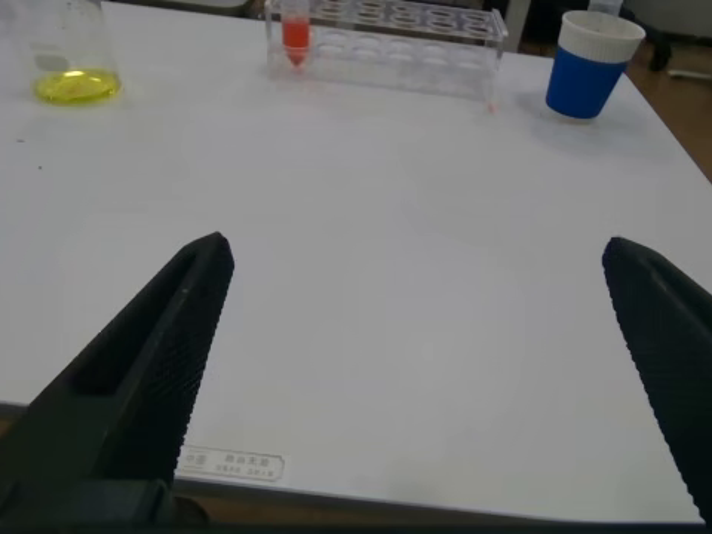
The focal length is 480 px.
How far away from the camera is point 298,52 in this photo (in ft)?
1.650

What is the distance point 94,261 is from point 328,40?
0.344 m

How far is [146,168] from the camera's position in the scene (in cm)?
38.4

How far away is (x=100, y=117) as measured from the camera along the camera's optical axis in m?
0.435

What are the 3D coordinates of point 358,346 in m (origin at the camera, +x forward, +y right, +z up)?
(0.274, 0.002, -0.045)

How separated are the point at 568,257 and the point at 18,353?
344 mm

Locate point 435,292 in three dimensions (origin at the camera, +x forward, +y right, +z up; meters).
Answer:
(0.308, 0.051, -0.017)

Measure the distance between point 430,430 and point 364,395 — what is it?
0.127ft

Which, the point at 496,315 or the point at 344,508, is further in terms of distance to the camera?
the point at 496,315

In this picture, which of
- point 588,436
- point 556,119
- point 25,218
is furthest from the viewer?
point 556,119

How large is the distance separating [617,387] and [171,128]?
0.399m

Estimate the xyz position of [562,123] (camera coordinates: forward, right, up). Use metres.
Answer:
(0.491, 0.216, 0.149)

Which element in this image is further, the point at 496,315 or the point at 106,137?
the point at 106,137

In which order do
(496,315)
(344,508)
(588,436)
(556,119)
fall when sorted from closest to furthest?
(344,508), (588,436), (496,315), (556,119)

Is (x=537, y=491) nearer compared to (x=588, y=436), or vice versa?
(x=537, y=491)

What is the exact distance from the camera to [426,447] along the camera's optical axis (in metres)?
0.233

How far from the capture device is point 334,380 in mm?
257

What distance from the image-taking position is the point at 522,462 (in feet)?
0.757

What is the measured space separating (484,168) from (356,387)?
25.0 centimetres

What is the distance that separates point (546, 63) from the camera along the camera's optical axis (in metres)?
0.605

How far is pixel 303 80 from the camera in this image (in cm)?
51.9

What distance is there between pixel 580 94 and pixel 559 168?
0.099m

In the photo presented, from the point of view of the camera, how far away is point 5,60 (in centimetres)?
50.2
